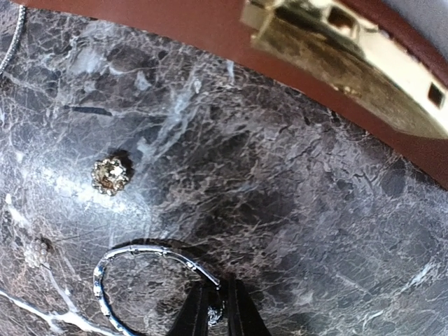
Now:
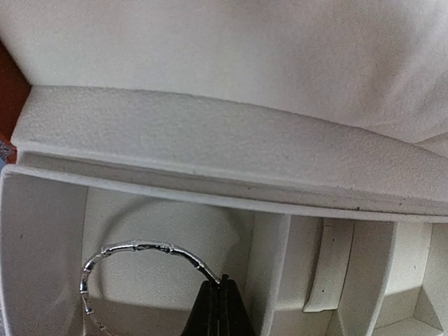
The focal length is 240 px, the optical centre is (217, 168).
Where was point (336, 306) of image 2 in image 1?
out of view
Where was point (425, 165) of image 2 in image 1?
out of view
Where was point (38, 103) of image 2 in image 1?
out of view
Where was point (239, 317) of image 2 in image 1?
on the gripper
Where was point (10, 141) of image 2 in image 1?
out of view
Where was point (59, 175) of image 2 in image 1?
out of view
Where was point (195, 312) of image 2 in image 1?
on the gripper
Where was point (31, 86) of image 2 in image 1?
out of view
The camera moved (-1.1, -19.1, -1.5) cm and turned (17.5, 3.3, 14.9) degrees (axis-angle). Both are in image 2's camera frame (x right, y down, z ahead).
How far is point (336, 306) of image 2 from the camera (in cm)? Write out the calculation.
Same point in image 1: out of view, so can't triangulate
Depth ≈ 10.4 cm
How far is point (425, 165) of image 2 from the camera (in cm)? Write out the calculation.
Same point in image 1: out of view, so can't triangulate
Depth ≈ 6.0 cm
